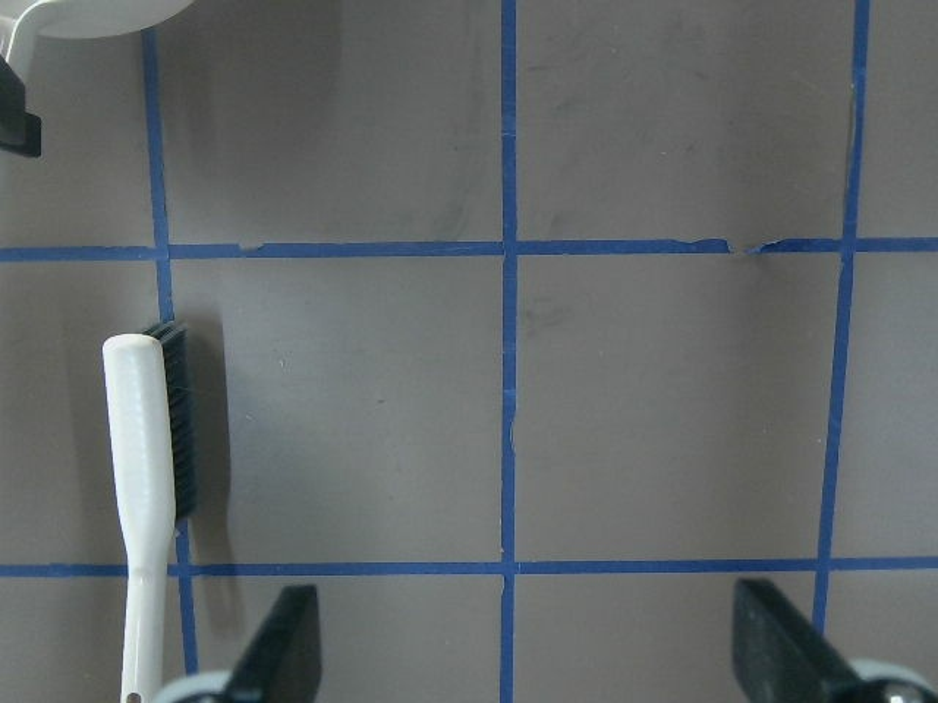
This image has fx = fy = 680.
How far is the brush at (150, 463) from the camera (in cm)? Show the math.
Real size ~ 23.0 cm
Edge pixels: (144, 331), (161, 669)
Size in the image = sqrt((161 - 144)**2 + (669 - 331)**2) = 338 px
Depth = focal length * real size / size in the image = 680 * 23.0 / 338 = 46.3 cm
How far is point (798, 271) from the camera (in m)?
0.479
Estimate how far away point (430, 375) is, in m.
0.490
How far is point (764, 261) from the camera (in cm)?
47.8
